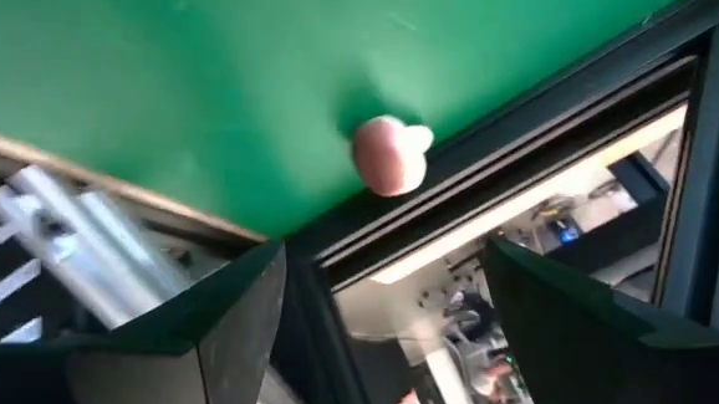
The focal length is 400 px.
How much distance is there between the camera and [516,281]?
0.298 ft

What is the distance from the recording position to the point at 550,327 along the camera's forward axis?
79 mm

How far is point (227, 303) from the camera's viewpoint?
7.0cm

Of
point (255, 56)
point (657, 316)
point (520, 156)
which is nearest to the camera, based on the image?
point (657, 316)

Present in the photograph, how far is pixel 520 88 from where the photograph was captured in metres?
0.167

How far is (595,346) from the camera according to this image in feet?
0.220

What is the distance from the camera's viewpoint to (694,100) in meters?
0.155

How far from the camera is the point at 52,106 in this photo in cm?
10.0

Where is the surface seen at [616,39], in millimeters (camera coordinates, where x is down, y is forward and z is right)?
(-65, 160, 103)

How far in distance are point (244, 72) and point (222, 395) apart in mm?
82

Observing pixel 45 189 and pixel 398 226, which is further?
pixel 398 226

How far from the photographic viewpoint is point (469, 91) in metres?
0.156

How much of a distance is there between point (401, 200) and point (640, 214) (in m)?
0.444

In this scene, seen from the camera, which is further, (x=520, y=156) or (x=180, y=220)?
(x=520, y=156)

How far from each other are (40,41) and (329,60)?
0.069 meters

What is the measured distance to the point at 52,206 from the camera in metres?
0.118

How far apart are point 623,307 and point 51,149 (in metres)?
0.141

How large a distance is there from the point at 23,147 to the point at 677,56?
230mm

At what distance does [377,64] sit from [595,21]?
88 mm

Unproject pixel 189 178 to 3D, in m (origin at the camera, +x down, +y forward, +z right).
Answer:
(-0.008, 0.142, -0.060)

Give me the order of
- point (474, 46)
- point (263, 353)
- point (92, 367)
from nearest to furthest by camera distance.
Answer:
1. point (92, 367)
2. point (263, 353)
3. point (474, 46)

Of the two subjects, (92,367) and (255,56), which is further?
(255,56)

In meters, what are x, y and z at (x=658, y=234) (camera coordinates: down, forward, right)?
(0.037, 0.463, 0.343)
